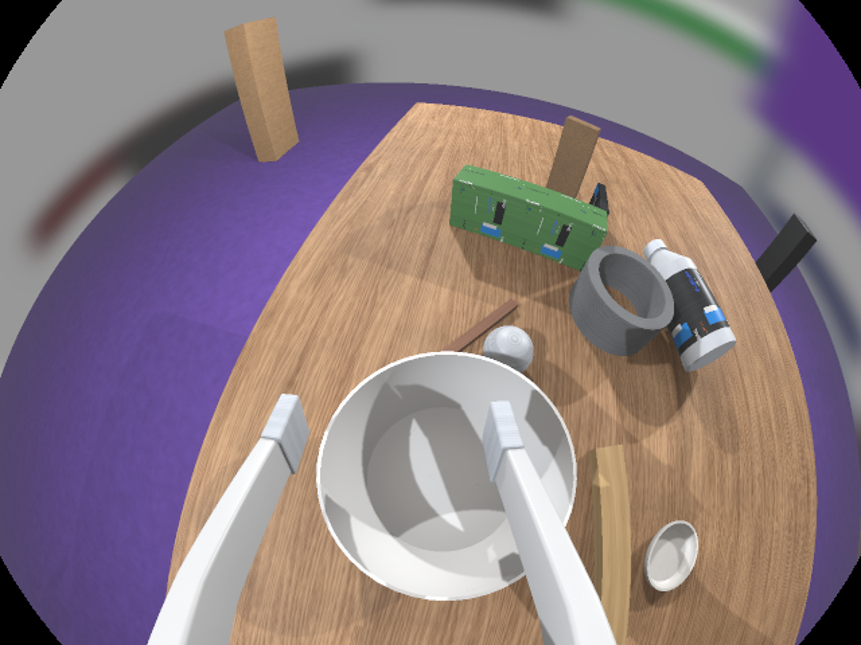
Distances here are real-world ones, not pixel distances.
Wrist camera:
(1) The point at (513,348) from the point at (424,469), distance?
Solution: 10.4 centimetres
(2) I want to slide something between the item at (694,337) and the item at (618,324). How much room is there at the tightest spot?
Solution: 0.6 centimetres
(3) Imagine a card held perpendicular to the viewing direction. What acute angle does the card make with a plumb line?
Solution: 57°
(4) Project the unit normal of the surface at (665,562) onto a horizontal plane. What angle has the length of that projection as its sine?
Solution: 0°
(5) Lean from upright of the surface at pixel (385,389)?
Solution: 12°
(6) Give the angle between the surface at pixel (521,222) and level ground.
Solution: 90°
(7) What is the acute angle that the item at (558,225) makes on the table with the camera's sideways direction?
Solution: 24°
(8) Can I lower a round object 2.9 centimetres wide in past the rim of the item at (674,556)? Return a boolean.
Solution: true
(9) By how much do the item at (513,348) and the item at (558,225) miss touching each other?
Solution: 11.9 centimetres
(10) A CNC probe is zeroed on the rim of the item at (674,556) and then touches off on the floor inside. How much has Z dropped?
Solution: 0.9 centimetres
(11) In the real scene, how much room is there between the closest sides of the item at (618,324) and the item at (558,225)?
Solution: 0.5 centimetres
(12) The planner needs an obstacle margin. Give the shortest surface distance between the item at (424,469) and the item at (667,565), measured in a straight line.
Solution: 11.6 centimetres
